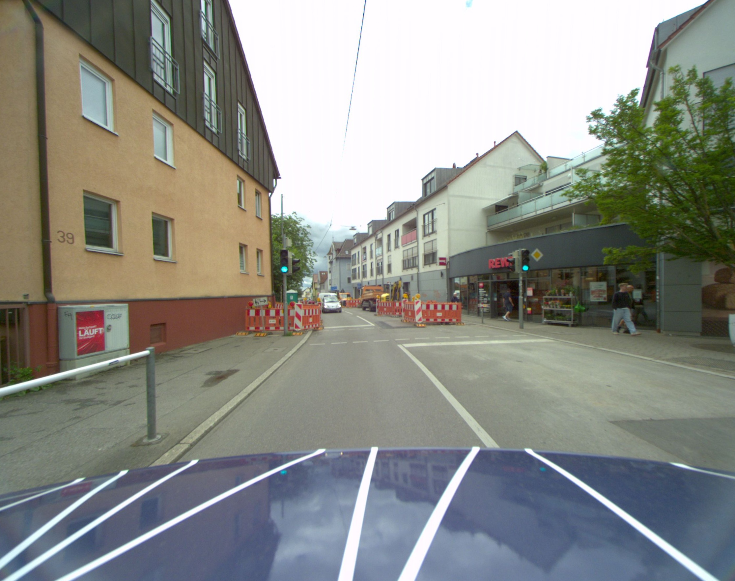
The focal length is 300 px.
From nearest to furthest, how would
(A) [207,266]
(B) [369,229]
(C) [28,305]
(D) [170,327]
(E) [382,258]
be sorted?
(C) [28,305] → (D) [170,327] → (A) [207,266] → (E) [382,258] → (B) [369,229]

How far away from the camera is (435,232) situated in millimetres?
26853

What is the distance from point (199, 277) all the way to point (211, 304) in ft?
3.32

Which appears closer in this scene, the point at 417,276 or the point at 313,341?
the point at 313,341

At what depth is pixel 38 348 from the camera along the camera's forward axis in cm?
545

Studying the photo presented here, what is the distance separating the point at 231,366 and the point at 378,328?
866cm

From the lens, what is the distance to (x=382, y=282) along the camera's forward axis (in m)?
42.0

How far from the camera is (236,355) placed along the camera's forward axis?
8679 millimetres

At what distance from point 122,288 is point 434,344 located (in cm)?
860

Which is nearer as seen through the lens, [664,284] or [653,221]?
[653,221]

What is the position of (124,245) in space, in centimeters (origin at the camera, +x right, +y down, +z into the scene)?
(-571, -106, 726)

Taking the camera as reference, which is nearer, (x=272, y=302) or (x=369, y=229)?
(x=272, y=302)

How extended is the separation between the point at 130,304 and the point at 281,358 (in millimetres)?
3759

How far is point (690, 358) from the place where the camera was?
702 cm

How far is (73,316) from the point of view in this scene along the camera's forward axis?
18.8ft

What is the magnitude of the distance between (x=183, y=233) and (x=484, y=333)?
1149 centimetres

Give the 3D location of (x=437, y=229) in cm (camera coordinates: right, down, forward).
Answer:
(625, -540, 2664)

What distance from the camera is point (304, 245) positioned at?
23931 mm

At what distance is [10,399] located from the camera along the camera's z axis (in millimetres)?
4973

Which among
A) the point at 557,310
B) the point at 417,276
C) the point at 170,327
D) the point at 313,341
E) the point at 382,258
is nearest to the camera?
the point at 170,327

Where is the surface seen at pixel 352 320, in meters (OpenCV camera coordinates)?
(-0.96, 1.98, 19.70)

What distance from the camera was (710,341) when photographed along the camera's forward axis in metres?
10.1

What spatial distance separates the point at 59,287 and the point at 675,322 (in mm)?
17832
